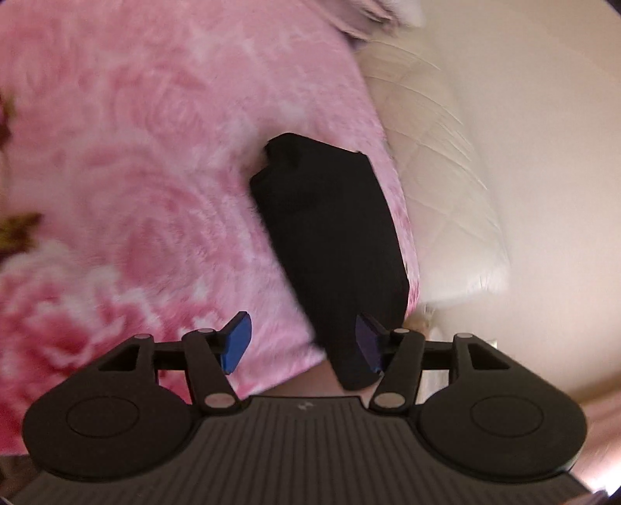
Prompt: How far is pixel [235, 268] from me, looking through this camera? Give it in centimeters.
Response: about 23.6 centimeters

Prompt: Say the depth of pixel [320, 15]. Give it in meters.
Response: about 0.582 meters

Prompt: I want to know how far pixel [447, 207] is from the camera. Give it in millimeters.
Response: about 706 millimeters

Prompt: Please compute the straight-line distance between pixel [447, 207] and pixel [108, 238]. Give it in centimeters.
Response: about 75.3 centimeters

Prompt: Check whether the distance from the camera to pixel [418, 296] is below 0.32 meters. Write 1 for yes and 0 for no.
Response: 0

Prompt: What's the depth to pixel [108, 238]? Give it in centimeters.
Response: about 15.0 centimeters

